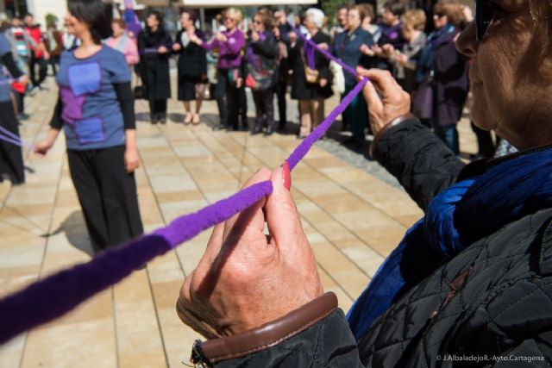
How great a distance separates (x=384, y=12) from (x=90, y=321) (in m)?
6.84

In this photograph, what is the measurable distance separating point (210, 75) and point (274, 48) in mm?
8682

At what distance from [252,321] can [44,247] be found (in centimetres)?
473

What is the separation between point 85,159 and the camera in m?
4.43

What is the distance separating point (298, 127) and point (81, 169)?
6.65 metres

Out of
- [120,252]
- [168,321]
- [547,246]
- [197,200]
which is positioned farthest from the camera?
[197,200]

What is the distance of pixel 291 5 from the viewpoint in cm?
1405

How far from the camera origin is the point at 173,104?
14.0 metres

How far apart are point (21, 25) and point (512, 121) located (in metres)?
19.3

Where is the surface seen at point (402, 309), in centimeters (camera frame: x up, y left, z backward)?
(-23, -23, -109)

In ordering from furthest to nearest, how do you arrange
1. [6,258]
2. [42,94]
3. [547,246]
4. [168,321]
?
1. [42,94]
2. [6,258]
3. [168,321]
4. [547,246]

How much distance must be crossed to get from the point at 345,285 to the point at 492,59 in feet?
10.9

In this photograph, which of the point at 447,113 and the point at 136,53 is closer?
the point at 447,113

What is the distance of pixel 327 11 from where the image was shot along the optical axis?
61.5 feet

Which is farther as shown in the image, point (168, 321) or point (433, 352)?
point (168, 321)

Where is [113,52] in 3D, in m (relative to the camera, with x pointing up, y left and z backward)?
(0.93, 1.15, -4.25)

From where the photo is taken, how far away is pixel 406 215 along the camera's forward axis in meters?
5.74

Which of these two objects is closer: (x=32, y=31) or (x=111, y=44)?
(x=111, y=44)

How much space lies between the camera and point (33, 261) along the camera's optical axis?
15.9 feet

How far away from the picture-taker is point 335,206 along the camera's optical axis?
611 centimetres

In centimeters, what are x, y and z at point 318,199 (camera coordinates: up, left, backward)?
(-16, -45, -636)

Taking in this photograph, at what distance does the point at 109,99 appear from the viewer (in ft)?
14.0

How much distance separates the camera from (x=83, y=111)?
4.22 m
